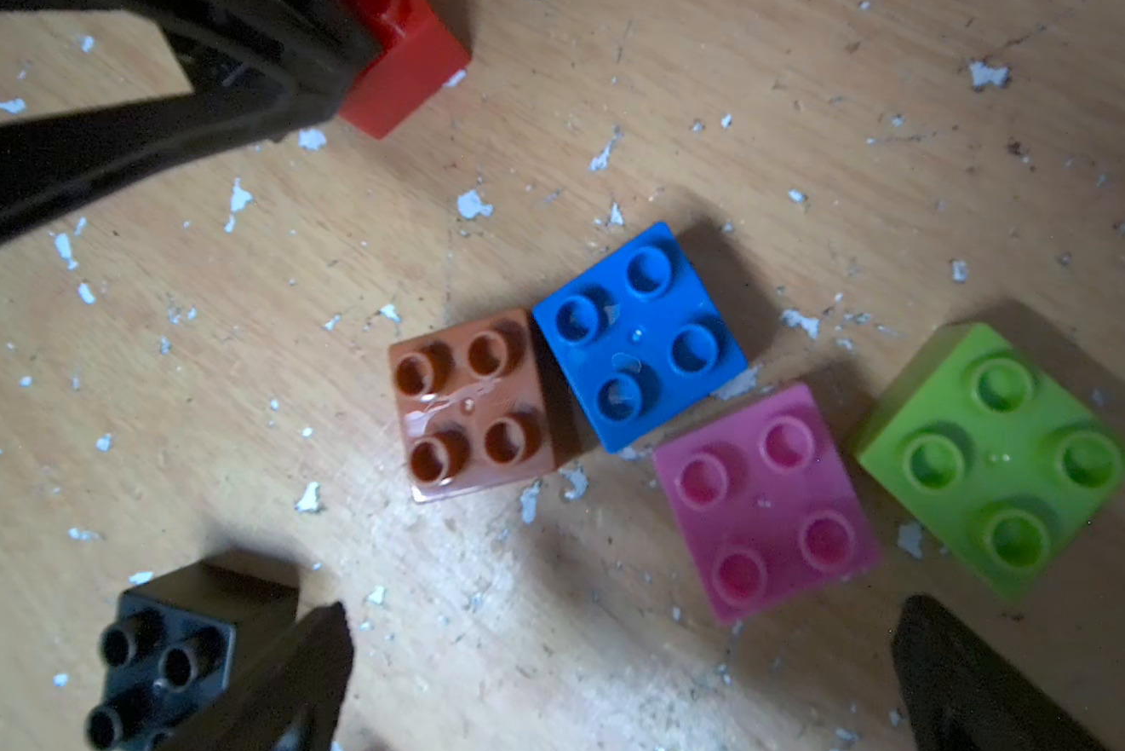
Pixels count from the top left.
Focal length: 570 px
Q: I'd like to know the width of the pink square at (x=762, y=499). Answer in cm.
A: 3.1 cm
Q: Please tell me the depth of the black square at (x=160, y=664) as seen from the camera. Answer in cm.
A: 11.9 cm
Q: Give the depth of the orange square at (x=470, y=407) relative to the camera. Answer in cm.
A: 11.5 cm
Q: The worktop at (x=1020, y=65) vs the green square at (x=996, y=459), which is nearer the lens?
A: the green square
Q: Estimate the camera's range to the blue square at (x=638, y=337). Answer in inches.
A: 4.3 in
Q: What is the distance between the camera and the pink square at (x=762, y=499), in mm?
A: 104 mm
